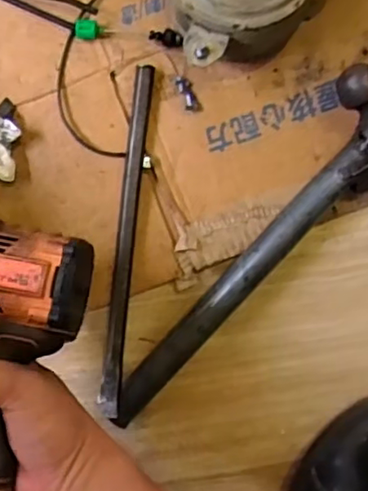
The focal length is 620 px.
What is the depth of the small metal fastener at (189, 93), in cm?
47.1
